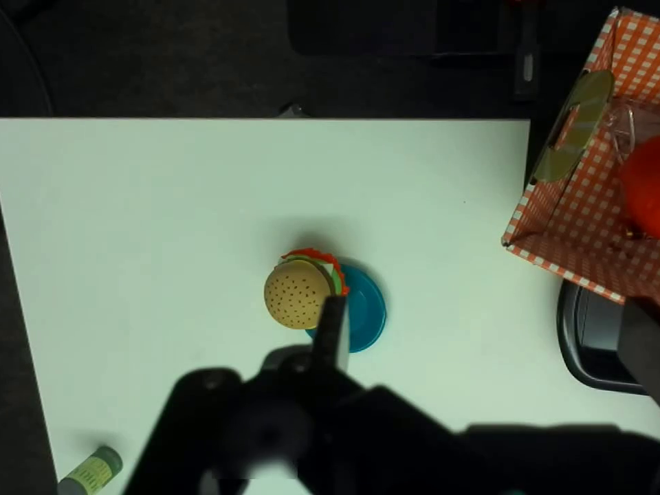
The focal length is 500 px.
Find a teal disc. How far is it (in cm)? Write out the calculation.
Position in the image: (367, 313)
Edges: (362, 268), (369, 346)
Span in the image = √((369 − 362)² + (346 − 268)²) = 78 px
True span ≈ 8.5 cm
Depth = focal length × true span / span in the image = 500 × 8.5 / 78 = 54.5 cm
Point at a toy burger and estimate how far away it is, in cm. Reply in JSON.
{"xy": [296, 293], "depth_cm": 47.2}
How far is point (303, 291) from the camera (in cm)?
47.1
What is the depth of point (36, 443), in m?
1.886
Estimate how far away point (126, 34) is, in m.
1.436
